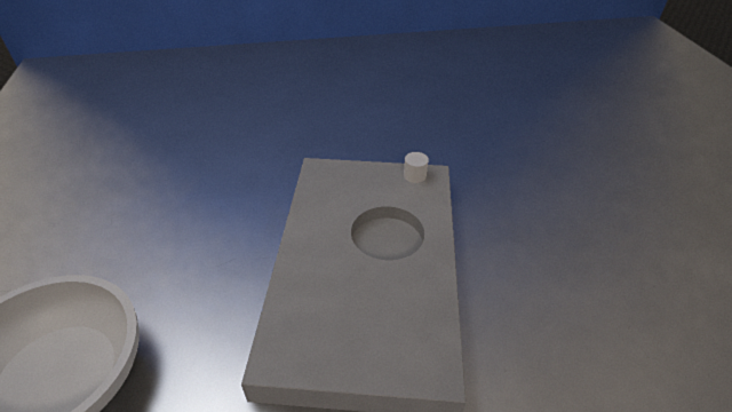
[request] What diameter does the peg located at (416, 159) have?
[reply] 18 mm
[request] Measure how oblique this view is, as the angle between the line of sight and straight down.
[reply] 46 deg
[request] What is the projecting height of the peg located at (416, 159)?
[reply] 17 mm
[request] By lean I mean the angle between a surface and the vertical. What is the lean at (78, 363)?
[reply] 90 deg
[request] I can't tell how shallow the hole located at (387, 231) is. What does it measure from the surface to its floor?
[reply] 12 mm
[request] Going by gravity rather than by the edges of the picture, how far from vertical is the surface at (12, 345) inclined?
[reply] 49 deg
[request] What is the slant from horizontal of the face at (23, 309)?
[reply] 66 deg
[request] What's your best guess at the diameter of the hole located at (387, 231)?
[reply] 53 mm
